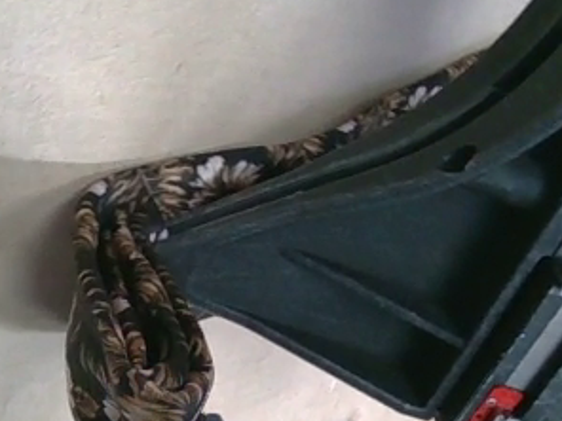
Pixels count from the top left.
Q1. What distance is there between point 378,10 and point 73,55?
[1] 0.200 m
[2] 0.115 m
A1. [2]

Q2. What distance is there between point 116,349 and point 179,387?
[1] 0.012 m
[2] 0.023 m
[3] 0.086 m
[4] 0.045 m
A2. [1]

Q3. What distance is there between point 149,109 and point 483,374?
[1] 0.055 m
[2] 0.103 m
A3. [2]

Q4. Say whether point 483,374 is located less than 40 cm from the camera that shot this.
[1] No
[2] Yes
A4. [2]

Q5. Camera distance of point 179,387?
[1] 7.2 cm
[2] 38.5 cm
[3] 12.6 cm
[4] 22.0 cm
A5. [3]

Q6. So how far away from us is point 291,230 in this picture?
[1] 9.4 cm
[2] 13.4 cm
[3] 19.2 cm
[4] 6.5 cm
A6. [3]

